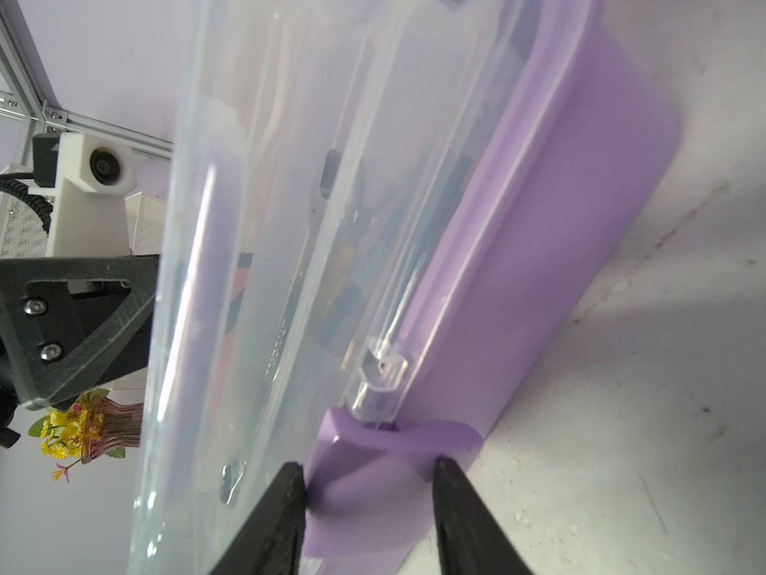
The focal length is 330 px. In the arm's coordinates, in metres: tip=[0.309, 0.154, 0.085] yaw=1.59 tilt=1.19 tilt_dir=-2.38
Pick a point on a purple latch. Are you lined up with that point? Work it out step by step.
Purple latch: pixel (370, 493)
Spot straight below the gripper: (368, 481)
Offset right in the picture ≈ 0.003 m
Offset up in the picture ≈ -0.001 m
Picture right, in the arm's axes = (cos(yaw), sin(yaw)) = (cos(1.59), sin(1.59)) = (-0.019, 1.000)
Picture up, in the arm's axes = (-sin(yaw), cos(yaw)) = (-1.000, -0.019)
Move = offset right · picture right + offset up · picture up = 0.003 · (-0.019, 1.000) + (-0.001) · (-1.000, -0.019) = (0.001, 0.003) m
Target = tip + move = (0.309, 0.154) + (0.001, 0.003) = (0.310, 0.157) m
Distance to move = √(0.001² + 0.003²) = 0.003 m
Lined up (within 0.02 m)? 0.003 < 0.02, so yes
